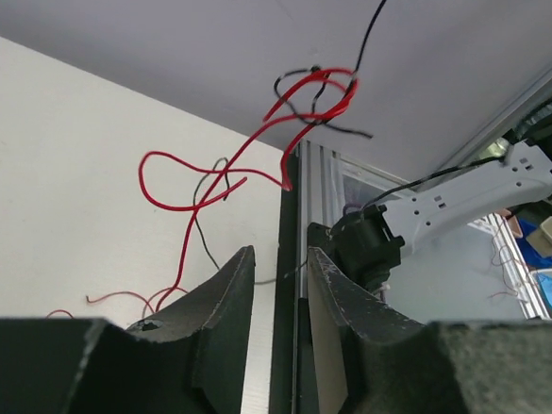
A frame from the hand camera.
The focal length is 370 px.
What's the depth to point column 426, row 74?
It's about 62.9 cm away.
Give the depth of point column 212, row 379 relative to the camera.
Estimated at 6.5 cm.
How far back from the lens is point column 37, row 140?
Around 48.1 cm.
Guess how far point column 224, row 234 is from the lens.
52.2 cm.
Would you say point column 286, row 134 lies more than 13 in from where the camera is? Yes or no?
Yes
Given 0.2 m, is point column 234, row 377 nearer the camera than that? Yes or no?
Yes
